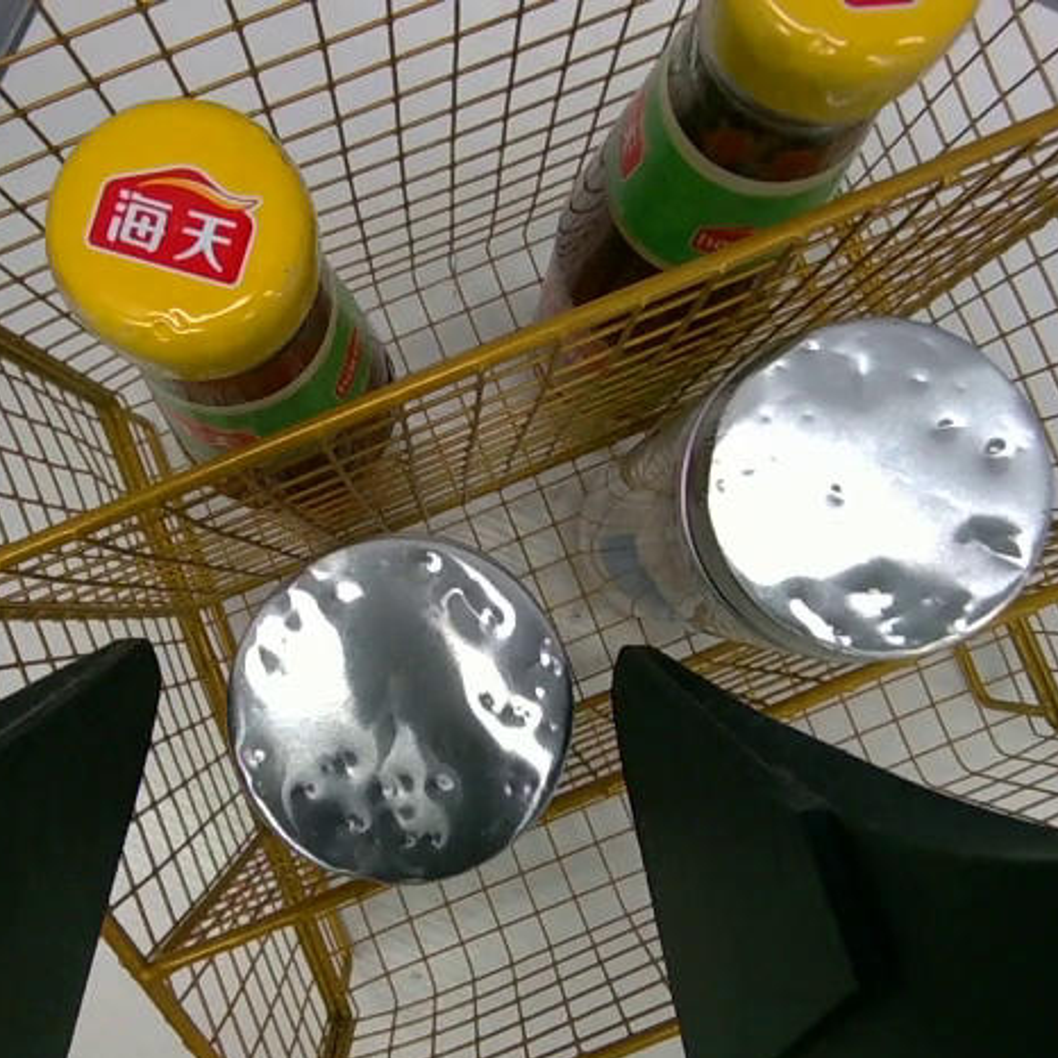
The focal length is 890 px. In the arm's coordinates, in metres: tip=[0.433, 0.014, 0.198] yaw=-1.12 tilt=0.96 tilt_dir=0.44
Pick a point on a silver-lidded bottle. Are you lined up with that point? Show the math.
Silver-lidded bottle: at (400, 709)
Spot straight below the gripper: (384, 660)
Error right in the picture ≈ 0.003 m
Error up in the picture ≈ -0.008 m
Picture right, in the arm's axes = (cos(yaw), sin(yaw)) = (cos(-1.12), sin(-1.12)) = (0.436, -0.900)
Picture up, in the arm's axes = (-sin(yaw), cos(yaw)) = (0.900, 0.436)
Move = error right × picture right + error up × picture up = 0.003 × (0.436, -0.900) + (-0.008) × (0.900, 0.436) = (-0.006, -0.006) m
New position = tip + move = (0.433, 0.014) + (-0.006, -0.006) = (0.427, 0.008) m
Length of the move = √((-0.006)² + (-0.006)²) = 0.008 m
Lined up (within 0.02 m)? 0.008 < 0.02, so yes
